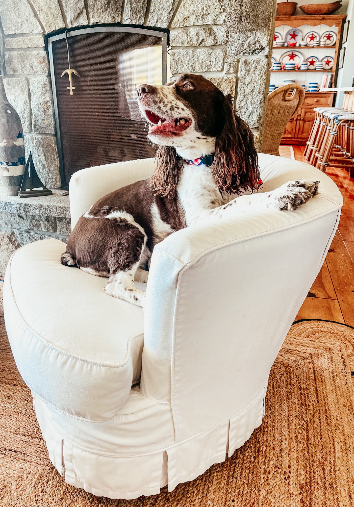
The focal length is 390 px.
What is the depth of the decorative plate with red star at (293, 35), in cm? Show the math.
Opposite edges: (284, 36), (302, 36)
True size ≈ 36.2 cm
Size in pixels = 302 - 284 = 18 px
Depth = focal length * true size / size in pixels = 390 * 36.2 / 18 = 784.3 cm
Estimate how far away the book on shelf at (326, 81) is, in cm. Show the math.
Opposite edges: (325, 74), (321, 90)
True size ≈ 34.4 cm
Size in pixels = sqrt((325 - 321)^2 + (90 - 74)^2) = 16 px
Depth = focal length * true size / size in pixels = 390 * 34.4 / 16 = 838.5 cm
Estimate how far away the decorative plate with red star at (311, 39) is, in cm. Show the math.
Opposite edges: (303, 38), (319, 38)
True size ≈ 32.8 cm
Size in pixels = 319 - 303 = 16 px
Depth = focal length * true size / size in pixels = 390 * 32.8 / 16 = 799.5 cm
